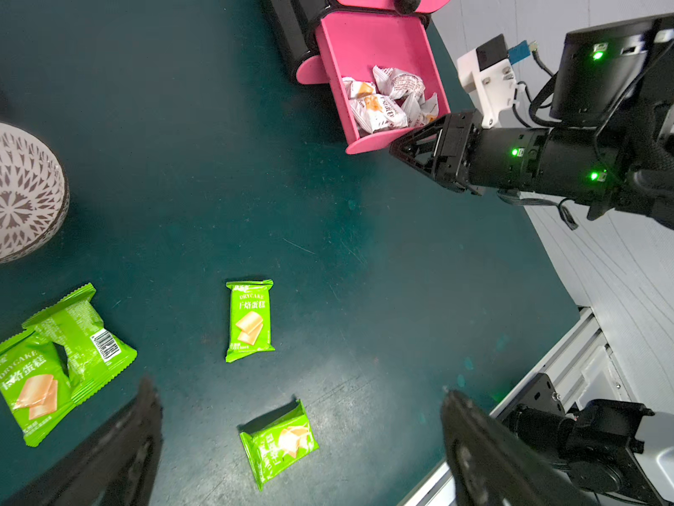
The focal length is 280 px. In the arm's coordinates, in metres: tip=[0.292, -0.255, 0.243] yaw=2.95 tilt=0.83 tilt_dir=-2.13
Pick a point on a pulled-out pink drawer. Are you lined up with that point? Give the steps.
Pulled-out pink drawer: at (375, 43)
Going straight down, the gripper lands at: (224, 357)
Error right in the image: about 0.155 m
Error up in the image: about 0.360 m
Image right, in the arm's axes = (cos(yaw), sin(yaw)) = (cos(2.95), sin(2.95)) = (-0.982, 0.190)
Image up, in the arm's axes = (-sin(yaw), cos(yaw)) = (-0.190, -0.982)
Move = error right * image right + error up * image up = 0.155 * (-0.982, 0.190) + 0.360 * (-0.190, -0.982) = (-0.221, -0.324) m
New position = tip + move = (0.292, -0.255) + (-0.221, -0.324) = (0.071, -0.579) m
Distance to move = sqrt((-0.221)^2 + (-0.324)^2) = 0.392 m
Lined up (within 0.02 m)? 0.392 >= 0.02, so no
